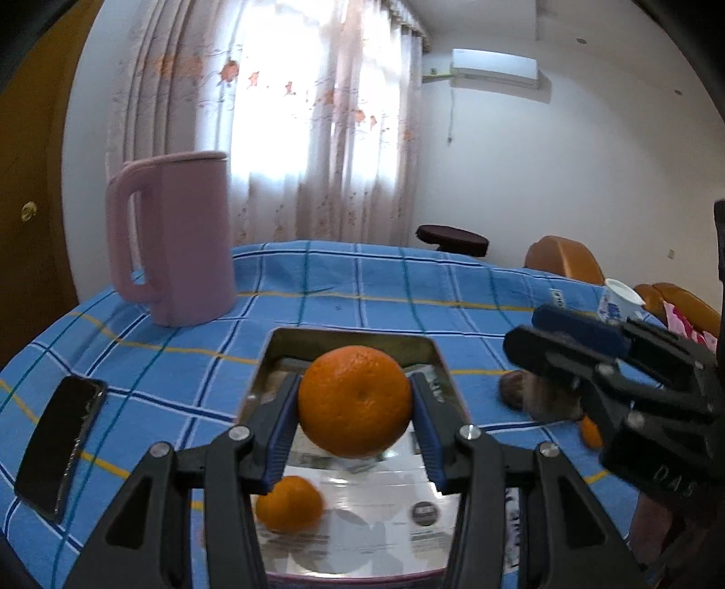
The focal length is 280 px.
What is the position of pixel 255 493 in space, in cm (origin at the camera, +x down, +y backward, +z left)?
(5.2, -6.2, 2.8)

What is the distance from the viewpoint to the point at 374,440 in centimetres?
9.1

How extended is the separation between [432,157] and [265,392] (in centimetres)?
264.5

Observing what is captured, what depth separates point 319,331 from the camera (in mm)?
246

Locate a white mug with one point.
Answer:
(621, 301)

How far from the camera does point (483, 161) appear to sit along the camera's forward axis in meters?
2.041

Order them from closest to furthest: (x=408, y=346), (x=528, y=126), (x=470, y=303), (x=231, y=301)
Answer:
(x=408, y=346)
(x=231, y=301)
(x=470, y=303)
(x=528, y=126)

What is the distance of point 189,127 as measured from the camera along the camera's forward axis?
650mm

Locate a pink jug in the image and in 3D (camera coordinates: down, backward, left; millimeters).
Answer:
[177, 240], at (-80, -265, 204)

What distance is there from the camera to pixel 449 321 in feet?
1.208

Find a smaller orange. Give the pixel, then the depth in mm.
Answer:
(290, 503), 115 mm

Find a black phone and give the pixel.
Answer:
(61, 446)

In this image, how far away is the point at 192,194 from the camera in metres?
0.257

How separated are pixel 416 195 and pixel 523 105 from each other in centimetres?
143.8

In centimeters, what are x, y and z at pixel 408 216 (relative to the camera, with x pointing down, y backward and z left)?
(-85.9, -240.8, -50.1)

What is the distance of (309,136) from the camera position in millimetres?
1178

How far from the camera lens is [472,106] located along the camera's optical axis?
1.856 metres

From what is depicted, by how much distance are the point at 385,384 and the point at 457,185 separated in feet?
8.614

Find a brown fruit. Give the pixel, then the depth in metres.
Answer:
(512, 390), 0.224 metres

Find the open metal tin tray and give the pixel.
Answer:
[349,338]

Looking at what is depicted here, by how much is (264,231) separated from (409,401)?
121.6cm

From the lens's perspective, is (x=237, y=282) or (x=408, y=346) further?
(x=237, y=282)

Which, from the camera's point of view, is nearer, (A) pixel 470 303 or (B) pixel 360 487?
(B) pixel 360 487
